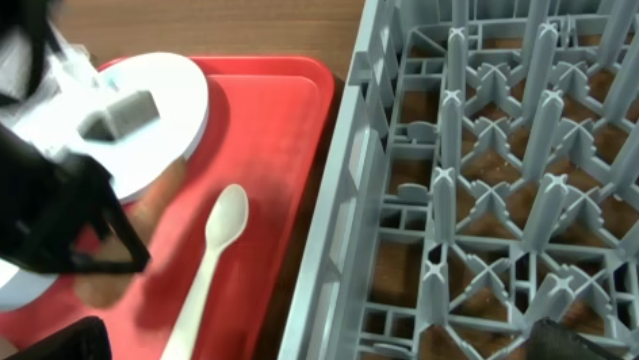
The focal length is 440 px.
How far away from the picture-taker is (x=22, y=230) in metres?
0.229

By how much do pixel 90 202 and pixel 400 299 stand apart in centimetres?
19.7

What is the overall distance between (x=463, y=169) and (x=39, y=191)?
0.270 meters

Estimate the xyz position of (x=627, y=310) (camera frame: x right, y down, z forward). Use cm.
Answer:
(17.2, 7.3, 24.4)

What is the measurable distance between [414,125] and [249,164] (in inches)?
5.61

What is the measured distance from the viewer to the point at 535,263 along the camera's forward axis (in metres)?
0.265

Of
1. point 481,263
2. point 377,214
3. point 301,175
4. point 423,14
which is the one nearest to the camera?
point 481,263

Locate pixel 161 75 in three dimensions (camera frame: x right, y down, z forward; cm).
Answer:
(-16.4, -10.9, 45.5)

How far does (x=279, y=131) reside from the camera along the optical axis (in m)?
0.389

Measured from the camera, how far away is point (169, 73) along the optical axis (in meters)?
0.450

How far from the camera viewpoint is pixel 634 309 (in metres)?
0.240

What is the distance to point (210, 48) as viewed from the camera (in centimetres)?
48.4

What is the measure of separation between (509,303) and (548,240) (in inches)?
1.99

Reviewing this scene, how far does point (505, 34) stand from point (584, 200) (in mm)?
179

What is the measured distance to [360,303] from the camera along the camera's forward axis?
27.2 centimetres

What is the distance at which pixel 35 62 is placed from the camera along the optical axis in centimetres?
22.4

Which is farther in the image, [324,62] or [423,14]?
[324,62]

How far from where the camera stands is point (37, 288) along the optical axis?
35.0 centimetres

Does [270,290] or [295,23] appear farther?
[295,23]

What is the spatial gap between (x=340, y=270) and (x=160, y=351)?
15.7 centimetres

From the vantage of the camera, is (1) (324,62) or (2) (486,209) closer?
(2) (486,209)

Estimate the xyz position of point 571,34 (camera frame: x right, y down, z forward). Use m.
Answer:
(0.202, -0.116, 0.349)

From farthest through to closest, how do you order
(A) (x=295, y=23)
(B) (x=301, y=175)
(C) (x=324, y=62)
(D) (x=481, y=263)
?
1. (A) (x=295, y=23)
2. (C) (x=324, y=62)
3. (B) (x=301, y=175)
4. (D) (x=481, y=263)
